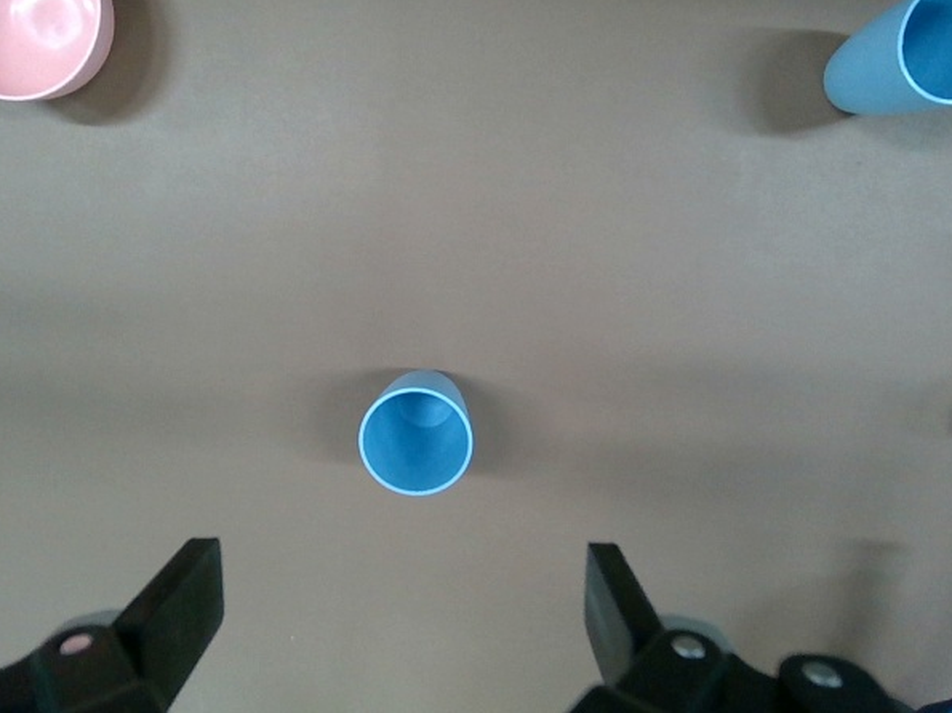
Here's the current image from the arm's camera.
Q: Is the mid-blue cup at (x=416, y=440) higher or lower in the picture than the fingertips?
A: higher
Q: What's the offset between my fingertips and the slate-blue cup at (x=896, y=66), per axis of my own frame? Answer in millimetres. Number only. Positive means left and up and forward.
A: [-291, 199, 240]
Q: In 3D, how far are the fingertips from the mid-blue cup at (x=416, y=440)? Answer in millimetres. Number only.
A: 350
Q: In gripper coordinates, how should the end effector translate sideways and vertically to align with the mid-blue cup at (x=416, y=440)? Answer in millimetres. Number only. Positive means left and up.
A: [14, -70]
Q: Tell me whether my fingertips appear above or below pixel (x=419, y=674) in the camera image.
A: above
